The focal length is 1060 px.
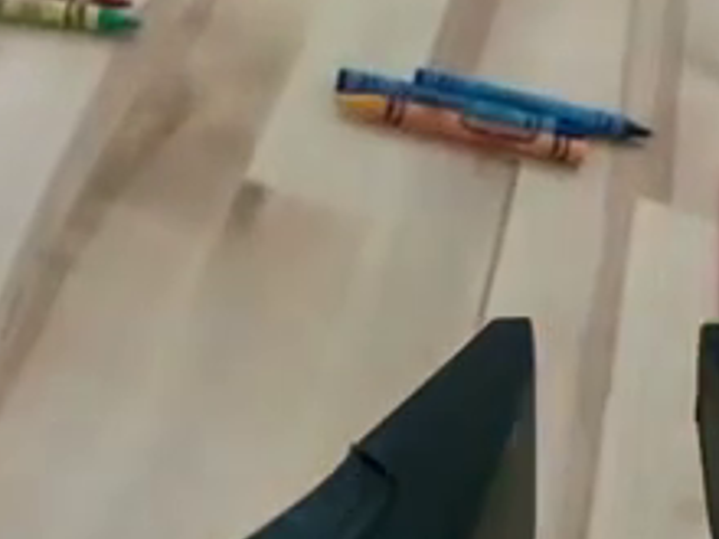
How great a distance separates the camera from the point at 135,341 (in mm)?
317

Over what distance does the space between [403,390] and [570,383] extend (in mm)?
52

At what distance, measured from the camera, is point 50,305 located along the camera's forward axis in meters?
0.320

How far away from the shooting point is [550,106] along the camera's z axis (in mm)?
383

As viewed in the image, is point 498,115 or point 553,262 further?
point 498,115

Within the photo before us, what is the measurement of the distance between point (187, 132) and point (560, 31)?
0.155m

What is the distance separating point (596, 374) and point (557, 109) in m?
0.106

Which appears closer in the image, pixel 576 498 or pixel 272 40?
pixel 576 498

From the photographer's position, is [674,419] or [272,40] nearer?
[674,419]

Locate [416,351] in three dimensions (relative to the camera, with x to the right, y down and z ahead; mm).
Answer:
(19, 24, 326)

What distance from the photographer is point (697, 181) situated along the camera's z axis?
1.249ft

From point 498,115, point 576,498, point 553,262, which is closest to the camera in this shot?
point 576,498

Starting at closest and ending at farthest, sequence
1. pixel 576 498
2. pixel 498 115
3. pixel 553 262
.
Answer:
pixel 576 498 → pixel 553 262 → pixel 498 115

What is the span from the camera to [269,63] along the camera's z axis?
1.254 ft

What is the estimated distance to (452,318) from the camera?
0.335 meters

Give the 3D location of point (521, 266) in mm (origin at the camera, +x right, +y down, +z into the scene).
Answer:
(54, -1, 349)

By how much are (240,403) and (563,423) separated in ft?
0.312

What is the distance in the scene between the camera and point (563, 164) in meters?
0.375

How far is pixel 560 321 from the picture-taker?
339 millimetres

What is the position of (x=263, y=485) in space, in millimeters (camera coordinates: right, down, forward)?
(-24, 57, 298)

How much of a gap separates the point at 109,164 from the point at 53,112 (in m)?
0.028

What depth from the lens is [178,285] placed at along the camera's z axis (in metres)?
0.328

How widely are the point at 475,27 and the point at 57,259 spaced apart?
0.588ft
